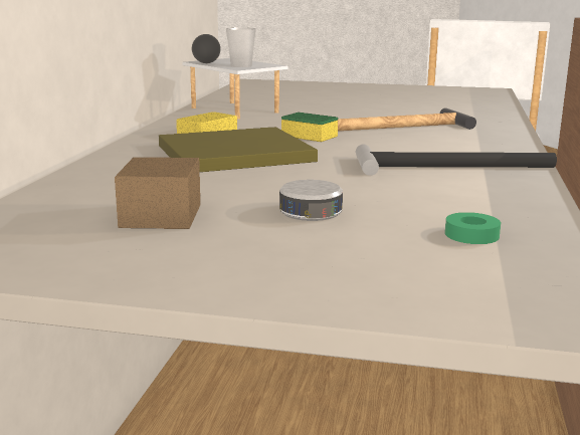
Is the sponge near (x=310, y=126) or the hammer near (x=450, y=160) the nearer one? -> the hammer
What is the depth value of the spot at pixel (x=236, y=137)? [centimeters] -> around 134 centimeters
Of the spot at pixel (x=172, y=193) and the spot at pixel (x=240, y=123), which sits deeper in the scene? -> the spot at pixel (x=240, y=123)
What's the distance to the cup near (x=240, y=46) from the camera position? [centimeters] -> around 161 centimeters
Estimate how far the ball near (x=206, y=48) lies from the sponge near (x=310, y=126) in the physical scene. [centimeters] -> around 39 centimeters
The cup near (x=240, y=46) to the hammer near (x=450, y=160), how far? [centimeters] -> around 61 centimeters
